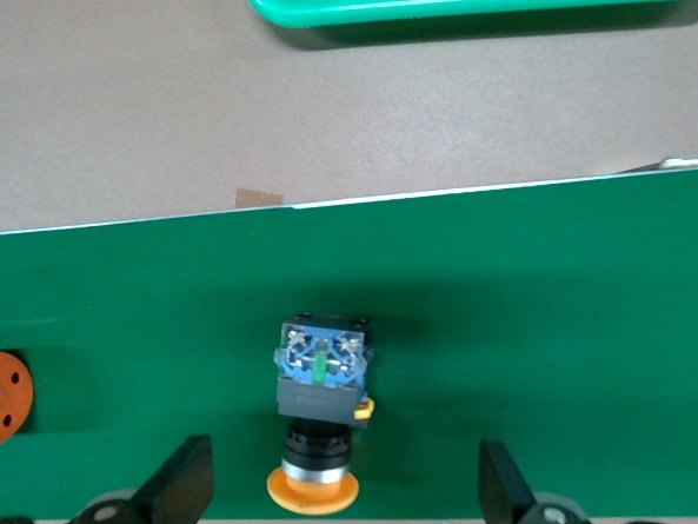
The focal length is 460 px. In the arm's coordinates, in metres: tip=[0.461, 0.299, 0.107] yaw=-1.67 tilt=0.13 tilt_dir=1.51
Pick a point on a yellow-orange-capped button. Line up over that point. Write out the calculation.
Yellow-orange-capped button: at (320, 408)
Going straight down, the gripper lands at: (357, 430)
Error right in the picture ≈ -0.013 m
Error up in the picture ≈ 0.011 m
Picture right, in the arm's axes = (cos(yaw), sin(yaw)) = (cos(-1.67), sin(-1.67)) = (-0.099, -0.995)
Picture up, in the arm's axes = (-sin(yaw), cos(yaw)) = (0.995, -0.099)
Move = error right * picture right + error up * picture up = -0.013 * (-0.099, -0.995) + 0.011 * (0.995, -0.099) = (0.012, 0.012) m
Target = tip + move = (0.461, 0.299) + (0.012, 0.012) = (0.473, 0.311) m
Length of the move = sqrt(0.012^2 + 0.012^2) = 0.017 m
Already lined up (within 0.02 m)? 0.017 < 0.02, so yes
